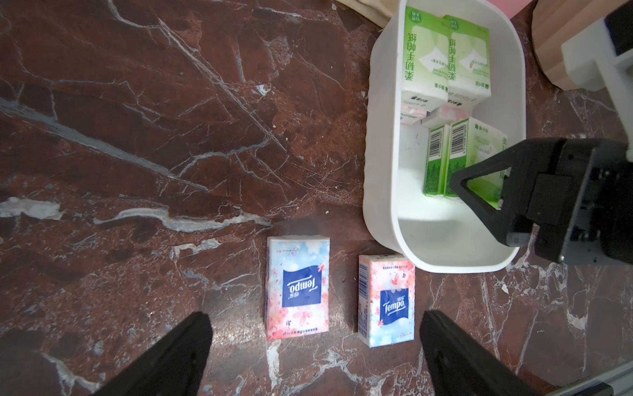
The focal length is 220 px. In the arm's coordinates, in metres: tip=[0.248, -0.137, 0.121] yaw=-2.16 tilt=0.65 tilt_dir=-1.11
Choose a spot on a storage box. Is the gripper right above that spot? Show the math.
Storage box: at (368, 191)
Where the gripper would land: (277, 275)
Error right in the picture ≈ 0.087 m
Error up in the picture ≈ 0.064 m
Picture right, in the arm's axes = (cos(yaw), sin(yaw)) = (cos(-2.16), sin(-2.16)) = (-0.556, -0.831)
Picture up, in the arm's axes = (-sin(yaw), cos(yaw)) = (0.831, -0.556)
Move = error right × picture right + error up × picture up = 0.087 × (-0.556, -0.831) + 0.064 × (0.831, -0.556) = (0.005, -0.108) m
Target = tip + move = (0.248, -0.137) + (0.005, -0.108) = (0.253, -0.245) m
Distance to move = √(0.005² + (-0.108)²) = 0.108 m
Lined up (within 0.02 m)? 0.108 ≥ 0.02, so no
